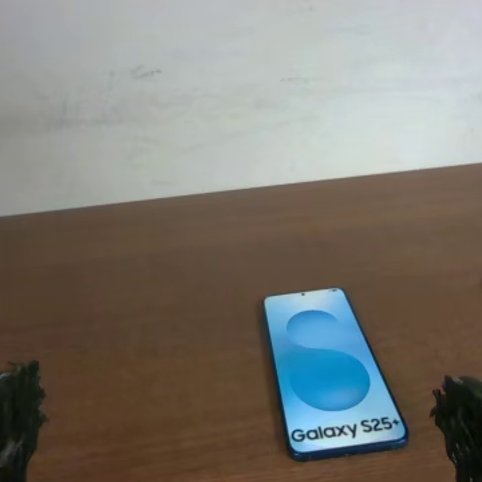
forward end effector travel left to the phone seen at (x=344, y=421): 12.9 cm
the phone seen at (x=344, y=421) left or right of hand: Right
